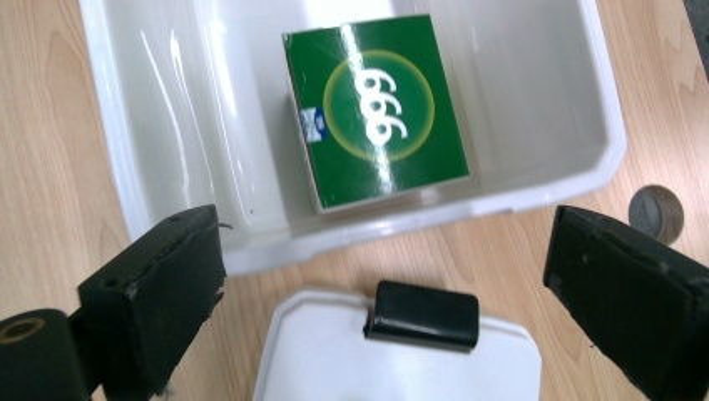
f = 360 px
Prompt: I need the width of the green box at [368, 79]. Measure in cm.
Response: approximately 7.3 cm

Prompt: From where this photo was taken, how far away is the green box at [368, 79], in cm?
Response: approximately 17.4 cm

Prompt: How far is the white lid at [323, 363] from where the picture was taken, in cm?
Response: approximately 21.7 cm

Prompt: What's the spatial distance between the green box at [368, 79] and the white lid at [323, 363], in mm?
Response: approximately 163 mm

